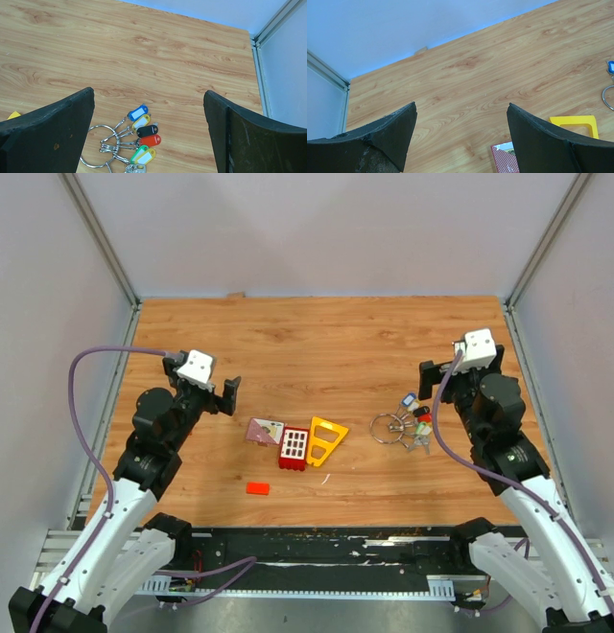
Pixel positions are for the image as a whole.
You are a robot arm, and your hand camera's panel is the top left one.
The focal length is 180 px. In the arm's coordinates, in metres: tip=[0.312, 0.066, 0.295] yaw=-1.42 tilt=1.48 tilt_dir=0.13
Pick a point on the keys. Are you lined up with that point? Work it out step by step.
Keys: pixel (149, 140)
Going straight down, the gripper lands at: (133, 153)
Offset right in the picture ~ 0.034 m
Offset up in the picture ~ 0.026 m
Picture right, in the arm's axes = (cos(yaw), sin(yaw)) = (cos(-1.42), sin(-1.42)) = (0.150, -0.989)
Picture up, in the arm's axes = (-sin(yaw), cos(yaw)) = (0.989, 0.150)
Move = offset right * picture right + offset up * picture up = 0.034 * (0.150, -0.989) + 0.026 * (0.989, 0.150) = (0.031, -0.030) m
Goal = tip + move = (0.312, 0.066) + (0.031, -0.030) = (0.343, 0.036) m
Length of the move = sqrt(0.031**2 + (-0.030)**2) = 0.043 m
Lined up (within 0.02 m)? 0.043 >= 0.02, so no
